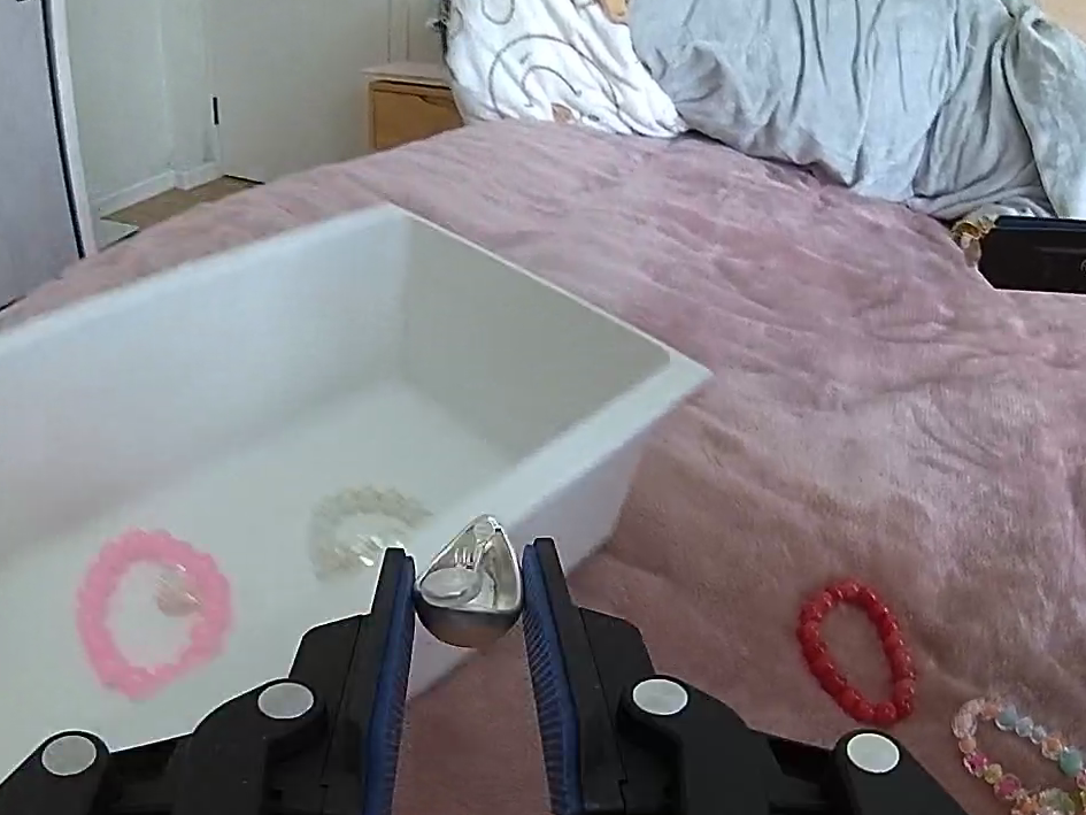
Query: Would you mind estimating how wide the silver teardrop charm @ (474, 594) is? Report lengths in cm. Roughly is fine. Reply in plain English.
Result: The real width of the silver teardrop charm @ (474, 594) is roughly 2 centimeters.
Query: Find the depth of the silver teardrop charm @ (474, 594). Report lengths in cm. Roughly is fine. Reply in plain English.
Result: The distance between the lens and the silver teardrop charm @ (474, 594) is 12 centimeters.
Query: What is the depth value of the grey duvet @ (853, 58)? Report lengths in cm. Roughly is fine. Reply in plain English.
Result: The camera sees the grey duvet @ (853, 58) at a depth of 82 centimeters.
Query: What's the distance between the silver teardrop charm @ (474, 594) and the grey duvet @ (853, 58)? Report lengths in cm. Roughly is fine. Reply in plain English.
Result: The 3D distance between the silver teardrop charm @ (474, 594) and the grey duvet @ (853, 58) comes to 104 centimeters.
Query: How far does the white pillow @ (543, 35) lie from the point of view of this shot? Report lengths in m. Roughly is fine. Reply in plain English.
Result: The camera sees the white pillow @ (543, 35) at a depth of 0.93 meters.
